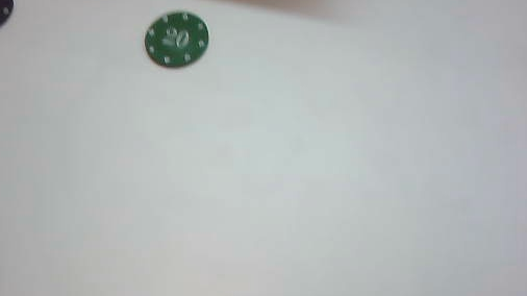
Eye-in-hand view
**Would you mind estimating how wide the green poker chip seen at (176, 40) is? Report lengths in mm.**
38 millimetres.

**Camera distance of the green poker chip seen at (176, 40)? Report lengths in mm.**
286 millimetres.

